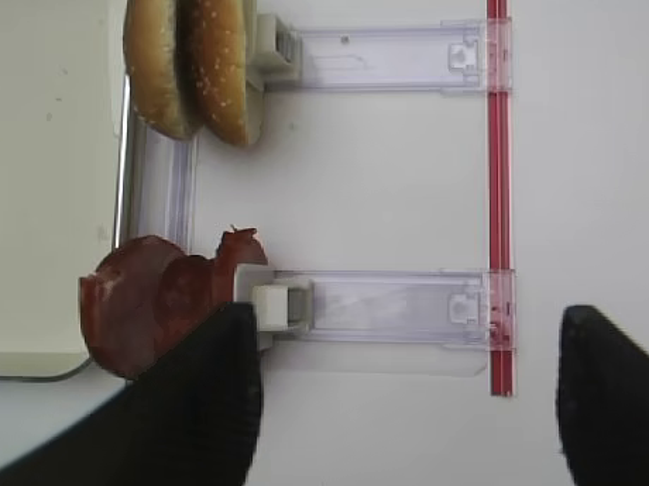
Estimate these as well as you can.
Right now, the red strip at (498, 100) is 24.7 centimetres from the gripper tips.
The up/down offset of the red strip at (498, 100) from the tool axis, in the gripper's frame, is 2.4 centimetres down.
